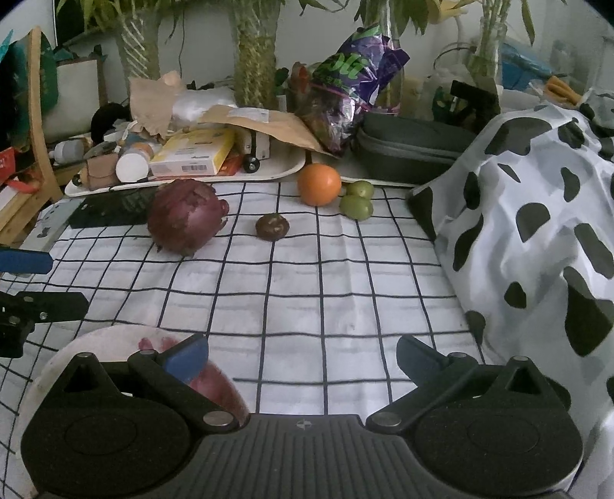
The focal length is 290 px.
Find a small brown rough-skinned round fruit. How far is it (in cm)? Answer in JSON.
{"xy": [271, 227], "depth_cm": 29.0}
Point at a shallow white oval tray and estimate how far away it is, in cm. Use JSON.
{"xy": [286, 160], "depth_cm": 41.1}
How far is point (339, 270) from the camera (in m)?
0.27
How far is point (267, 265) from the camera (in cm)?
27.4
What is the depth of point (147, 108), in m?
0.36
